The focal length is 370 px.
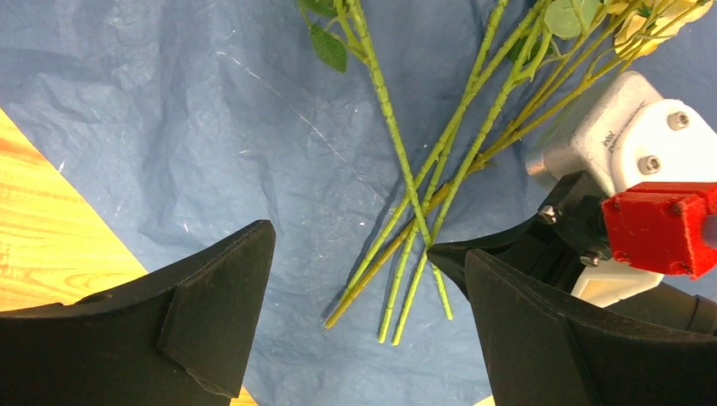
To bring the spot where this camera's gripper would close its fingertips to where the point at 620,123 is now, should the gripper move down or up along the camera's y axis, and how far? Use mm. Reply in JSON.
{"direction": "up", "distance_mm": 44}

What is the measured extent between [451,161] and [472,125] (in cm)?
2.7

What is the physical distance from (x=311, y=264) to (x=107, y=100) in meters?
0.16

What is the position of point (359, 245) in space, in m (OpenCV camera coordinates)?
(-0.004, 0.029, 0.270)

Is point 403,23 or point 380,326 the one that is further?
point 380,326

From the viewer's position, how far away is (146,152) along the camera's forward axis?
216 millimetres

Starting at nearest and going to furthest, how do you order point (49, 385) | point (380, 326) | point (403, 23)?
point (49, 385), point (403, 23), point (380, 326)

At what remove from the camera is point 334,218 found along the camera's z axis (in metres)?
0.26

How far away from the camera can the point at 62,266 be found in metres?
0.23

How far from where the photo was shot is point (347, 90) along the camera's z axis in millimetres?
225

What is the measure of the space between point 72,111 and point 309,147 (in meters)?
0.13

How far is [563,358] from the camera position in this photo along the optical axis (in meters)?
0.07

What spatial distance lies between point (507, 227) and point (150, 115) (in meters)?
0.26

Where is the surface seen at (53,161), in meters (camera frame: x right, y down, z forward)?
(-0.179, -0.026, 0.207)

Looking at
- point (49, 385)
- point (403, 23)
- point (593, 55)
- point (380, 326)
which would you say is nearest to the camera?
point (49, 385)

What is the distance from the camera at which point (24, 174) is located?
0.21 meters

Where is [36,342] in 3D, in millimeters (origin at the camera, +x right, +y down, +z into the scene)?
(-43, 18, 47)

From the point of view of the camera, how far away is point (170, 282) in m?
0.09

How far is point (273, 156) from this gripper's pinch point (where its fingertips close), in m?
0.11

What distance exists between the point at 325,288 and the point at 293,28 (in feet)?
0.59

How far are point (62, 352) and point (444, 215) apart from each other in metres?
0.24

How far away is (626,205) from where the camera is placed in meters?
0.10

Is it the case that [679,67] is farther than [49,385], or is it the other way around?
[679,67]

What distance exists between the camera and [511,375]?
10.1 cm

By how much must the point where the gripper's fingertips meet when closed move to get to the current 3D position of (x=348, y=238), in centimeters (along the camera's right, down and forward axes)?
(-1.1, 0.5, 11.7)

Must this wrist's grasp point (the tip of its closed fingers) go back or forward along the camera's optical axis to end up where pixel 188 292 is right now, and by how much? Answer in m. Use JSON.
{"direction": "back", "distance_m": 0.062}

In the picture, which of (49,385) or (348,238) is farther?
(348,238)
